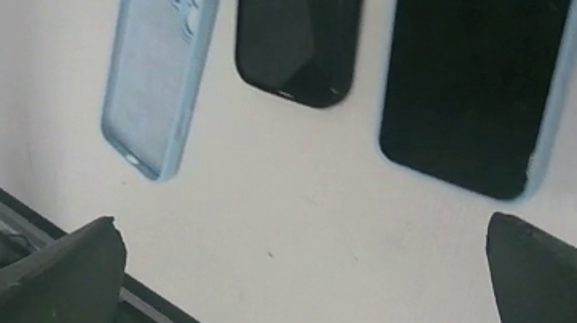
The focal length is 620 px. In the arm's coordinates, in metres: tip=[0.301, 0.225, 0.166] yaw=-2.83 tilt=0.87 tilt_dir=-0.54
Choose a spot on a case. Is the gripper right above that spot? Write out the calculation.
Case: pixel (160, 59)
Going straight down, the gripper lands at: (520, 122)
Error right in the picture ≈ -0.241 m
Error up in the picture ≈ 0.009 m
Picture right, in the arm's axes = (cos(yaw), sin(yaw)) = (cos(-2.83), sin(-2.83)) = (-0.952, -0.307)
Picture up, in the arm's axes = (-sin(yaw), cos(yaw)) = (0.307, -0.952)
Move = error right × picture right + error up × picture up = -0.241 × (-0.952, -0.307) + 0.009 × (0.307, -0.952) = (0.232, 0.065) m
New position = tip + move = (0.301, 0.225) + (0.232, 0.065) = (0.533, 0.290) m
Length of the move = √(0.232² + 0.065²) = 0.241 m
Lined up (within 0.02 m)? 0.241 ≥ 0.02, so no
